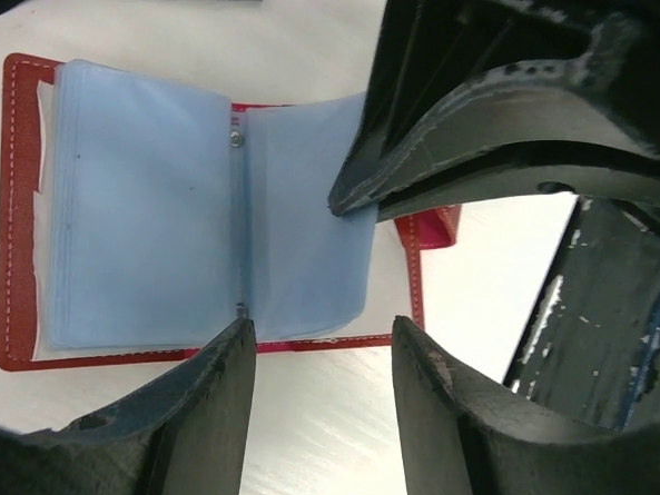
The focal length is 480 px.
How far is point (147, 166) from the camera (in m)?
0.173
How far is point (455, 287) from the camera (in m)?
0.220
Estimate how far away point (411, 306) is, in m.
0.212
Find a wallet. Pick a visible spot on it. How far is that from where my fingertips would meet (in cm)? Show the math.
Where the fingertips would meet: pixel (323, 328), depth ≈ 14.9 cm
Wallet: pixel (173, 233), depth ≈ 17.4 cm
Ahead = object depth - fingertip depth = 17.4 - 14.9 = 2.5 cm
Right of the fingertips ≈ -5.5 cm
Down from the fingertips ≈ -3.1 cm
Total distance = √(ahead² + right² + down²) = √(2.5² + (-5.5)² + (-3.1)²) = 6.8 cm
